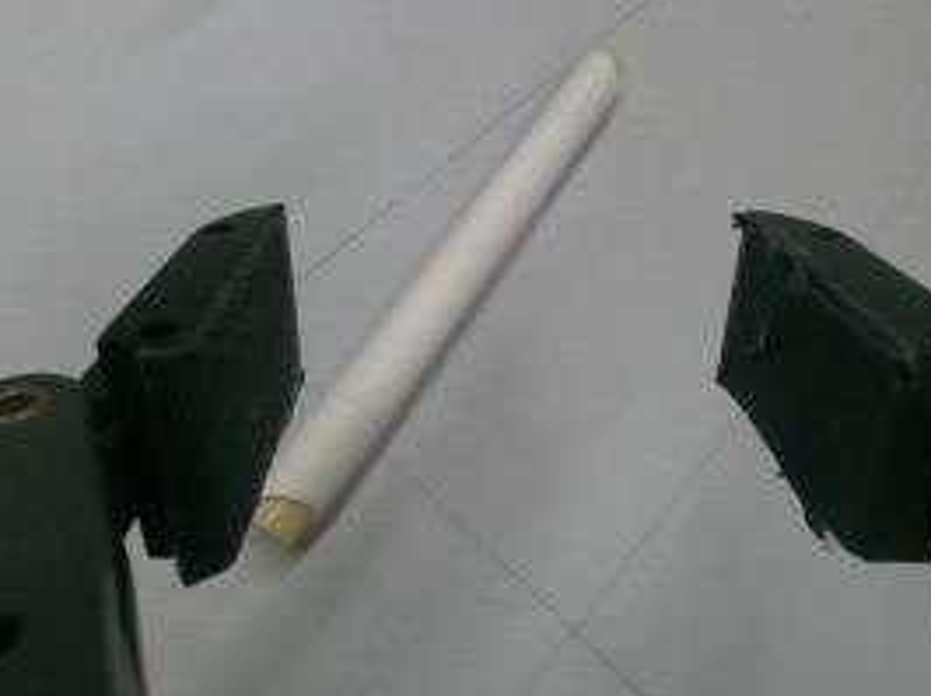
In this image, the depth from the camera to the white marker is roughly 0.167 m.
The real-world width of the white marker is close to 0.012 m.
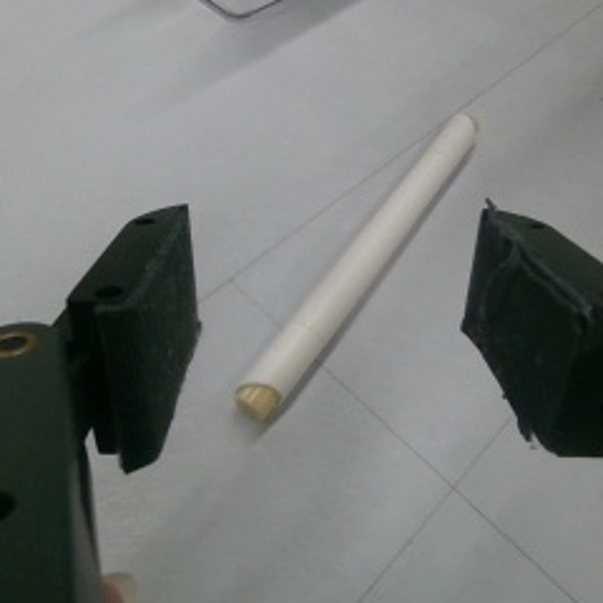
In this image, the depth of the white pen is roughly 0.179 m.
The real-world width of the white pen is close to 0.013 m.
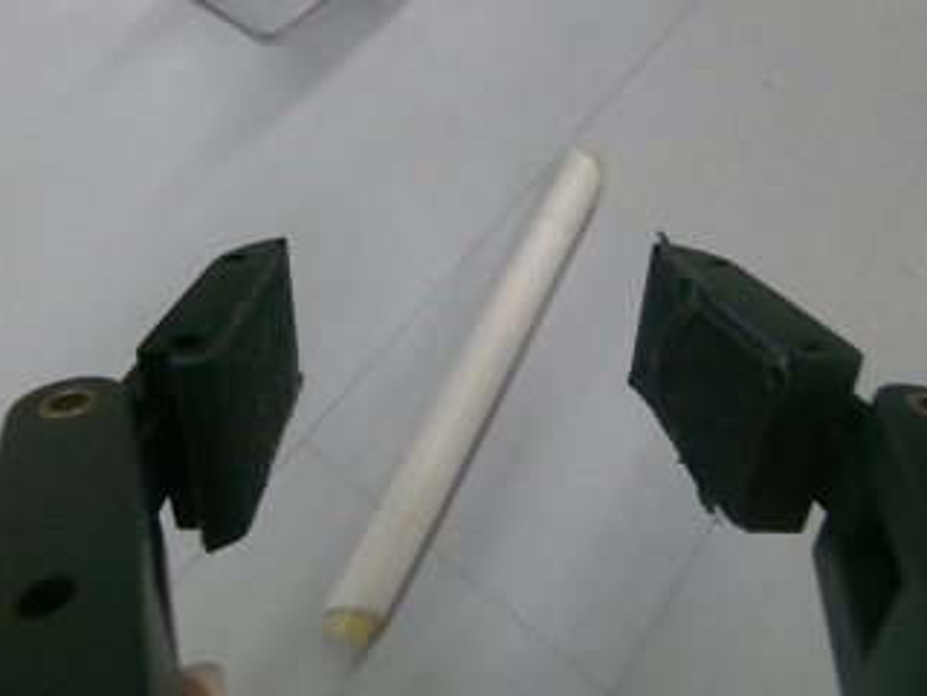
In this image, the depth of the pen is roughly 0.159 m.
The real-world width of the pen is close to 0.014 m.
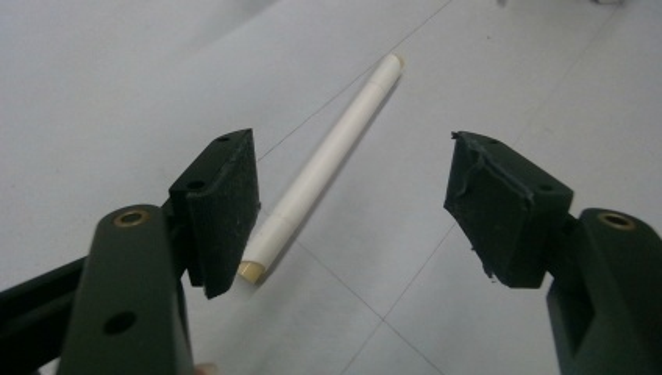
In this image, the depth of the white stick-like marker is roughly 0.165 m.
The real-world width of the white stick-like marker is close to 0.012 m.
